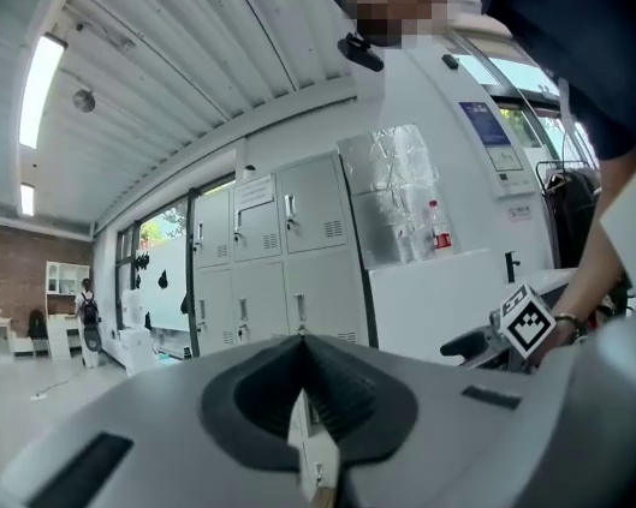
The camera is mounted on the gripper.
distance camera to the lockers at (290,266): 76.7 cm
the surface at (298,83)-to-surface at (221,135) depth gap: 22.7 cm
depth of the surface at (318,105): 129.3 cm
